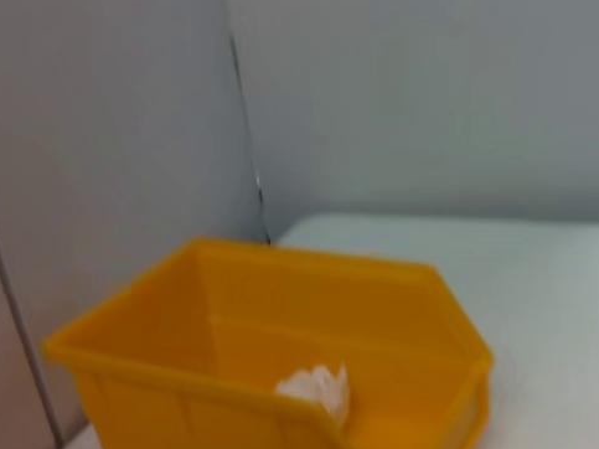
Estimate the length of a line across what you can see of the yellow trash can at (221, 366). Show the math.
Actual span: about 23.9 cm
Edge pixels: (66, 366), (490, 366)
Span in the image = 490 - 66 = 424 px
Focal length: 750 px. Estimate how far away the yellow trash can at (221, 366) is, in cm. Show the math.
Depth = focal length * actual span / span in the image = 750 * 23.9 / 424 = 42.3 cm
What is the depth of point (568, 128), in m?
0.740
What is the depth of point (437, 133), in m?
0.773
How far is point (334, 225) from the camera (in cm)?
79.4
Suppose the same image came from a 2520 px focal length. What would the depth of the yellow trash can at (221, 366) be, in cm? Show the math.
Depth = focal length * actual span / span in the image = 2520 * 23.9 / 424 = 142.0 cm
